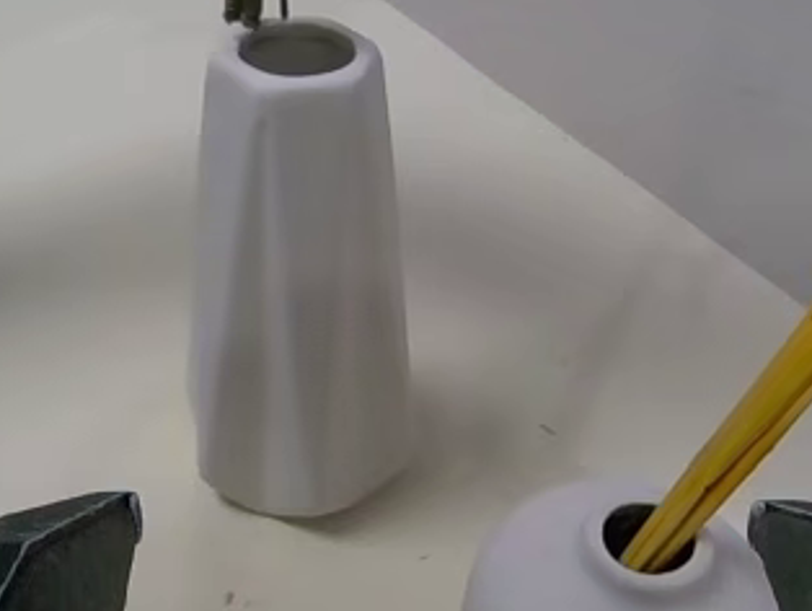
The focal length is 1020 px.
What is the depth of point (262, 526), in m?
0.324
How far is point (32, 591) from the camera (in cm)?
7.4
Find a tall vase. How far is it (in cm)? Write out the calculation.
Position in the image: (298, 314)
Endpoints: (288, 22), (304, 516)
Size in pixels = sqrt((304 - 288)**2 + (516 - 22)**2) = 494 px
True size ~ 14.3 cm
Depth = focal length * true size / size in pixels = 1020 * 14.3 / 494 = 29.5 cm
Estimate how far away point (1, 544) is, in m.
0.077
